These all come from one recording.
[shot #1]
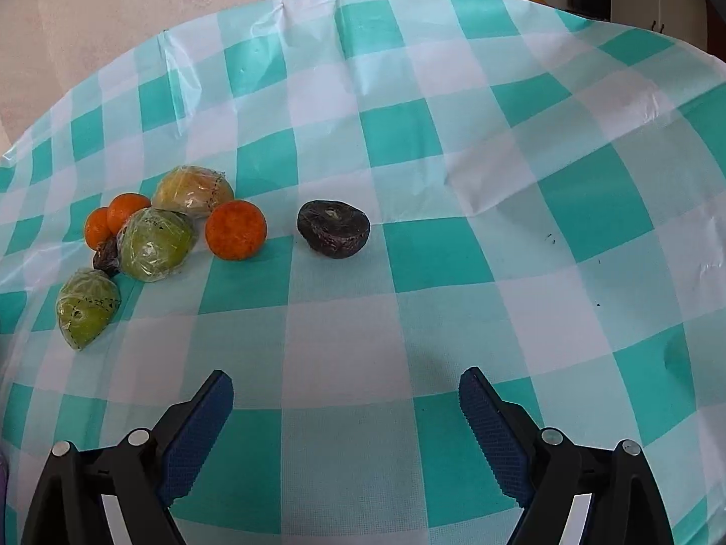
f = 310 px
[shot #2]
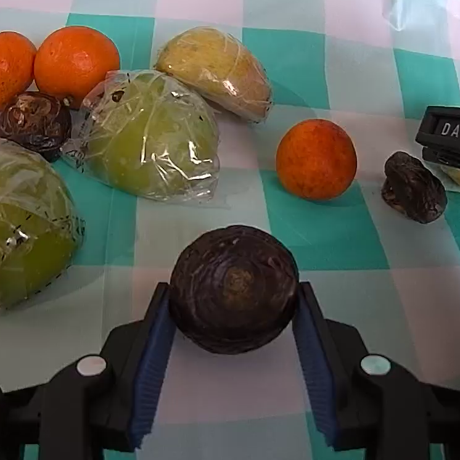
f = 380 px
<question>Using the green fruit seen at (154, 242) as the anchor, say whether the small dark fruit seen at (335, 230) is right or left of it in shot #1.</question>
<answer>Right</answer>
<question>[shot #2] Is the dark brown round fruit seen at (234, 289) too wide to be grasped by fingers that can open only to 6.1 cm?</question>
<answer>No</answer>
